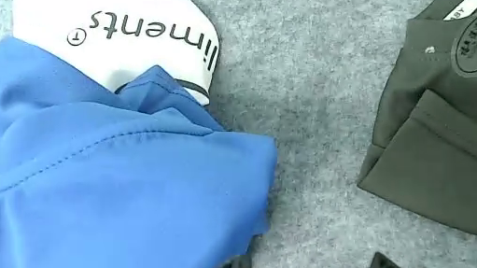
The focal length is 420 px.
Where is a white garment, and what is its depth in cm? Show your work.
Location: (116, 24)
Opposite edges: (13, 13), (218, 44)
Size in pixels = √((218 - 13)² + (44 - 13)²) = 207 px
Actual size ≈ 12.9 cm
Depth = focal length × actual size / size in pixels = 420 × 12.9 / 207 = 26.2 cm
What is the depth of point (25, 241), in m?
0.170
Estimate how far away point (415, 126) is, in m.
0.231
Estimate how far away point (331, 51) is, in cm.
25.6
